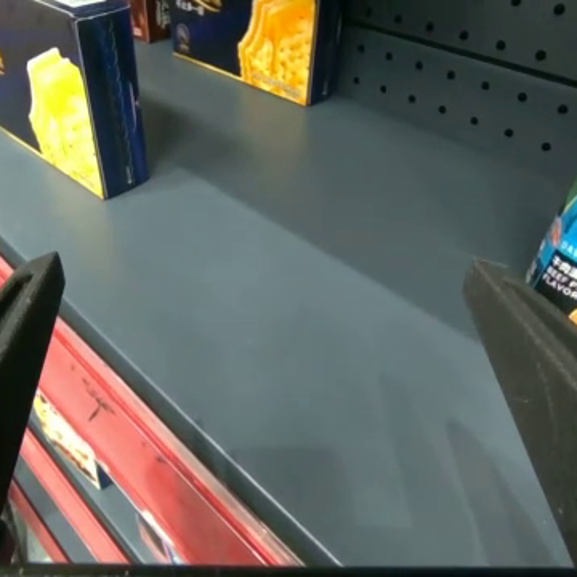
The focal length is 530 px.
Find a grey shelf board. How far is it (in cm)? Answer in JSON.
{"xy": [266, 271], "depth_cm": 29.0}
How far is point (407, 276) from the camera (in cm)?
28.8
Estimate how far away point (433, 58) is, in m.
0.379
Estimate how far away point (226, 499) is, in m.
0.203
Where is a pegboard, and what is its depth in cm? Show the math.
Pixel: (497, 109)
Opposite edges: (457, 139), (479, 61)
Apparent size = sqrt((479 - 457)^2 + (139 - 61)^2) = 81 px
Real size: about 5.6 cm
Distance = focal length * real size / apparent size = 530 * 5.6 / 81 = 36.6 cm
